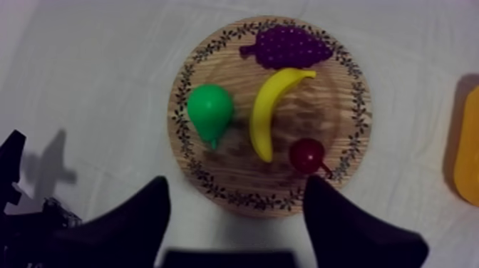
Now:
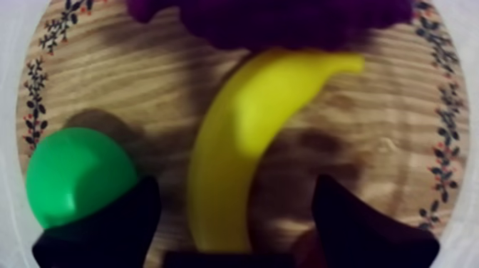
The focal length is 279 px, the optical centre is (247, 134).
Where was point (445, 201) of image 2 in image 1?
[362, 133]
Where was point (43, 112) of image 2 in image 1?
[189, 85]
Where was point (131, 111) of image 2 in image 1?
[231, 88]
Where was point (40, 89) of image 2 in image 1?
[190, 75]
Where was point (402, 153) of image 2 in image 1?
[336, 110]
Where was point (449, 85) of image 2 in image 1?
[357, 82]
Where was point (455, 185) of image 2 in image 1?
[366, 126]
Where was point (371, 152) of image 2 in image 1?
[322, 108]
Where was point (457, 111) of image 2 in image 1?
[362, 93]
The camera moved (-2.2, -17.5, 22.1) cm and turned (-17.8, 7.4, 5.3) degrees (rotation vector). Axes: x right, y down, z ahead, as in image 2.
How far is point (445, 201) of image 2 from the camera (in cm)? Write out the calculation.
Match in image 1: (362, 133)
Lens distortion: too large to triangulate
Depth ≈ 14.8 cm
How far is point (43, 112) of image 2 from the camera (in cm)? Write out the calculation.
Match in image 1: (189, 85)
Lens distortion: too large to triangulate
Depth ≈ 14.3 cm
